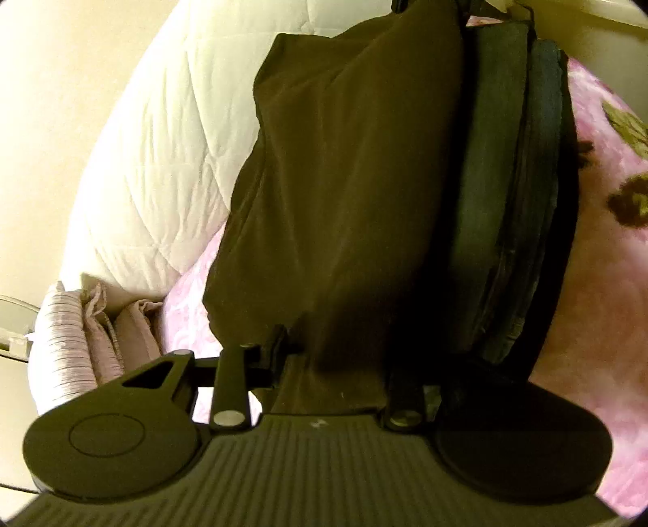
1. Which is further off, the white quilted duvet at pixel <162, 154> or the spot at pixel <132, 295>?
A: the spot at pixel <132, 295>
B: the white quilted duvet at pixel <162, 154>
A
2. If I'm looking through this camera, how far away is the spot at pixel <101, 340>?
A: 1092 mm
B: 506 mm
B
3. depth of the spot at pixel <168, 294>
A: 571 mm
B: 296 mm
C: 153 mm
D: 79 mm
A
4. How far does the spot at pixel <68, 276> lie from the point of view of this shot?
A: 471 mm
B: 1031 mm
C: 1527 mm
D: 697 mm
A
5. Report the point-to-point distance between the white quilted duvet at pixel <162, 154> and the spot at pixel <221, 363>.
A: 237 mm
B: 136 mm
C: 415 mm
C
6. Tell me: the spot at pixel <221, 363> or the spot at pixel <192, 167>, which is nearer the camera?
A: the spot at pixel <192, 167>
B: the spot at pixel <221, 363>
B
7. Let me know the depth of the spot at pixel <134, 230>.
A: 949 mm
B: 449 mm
B
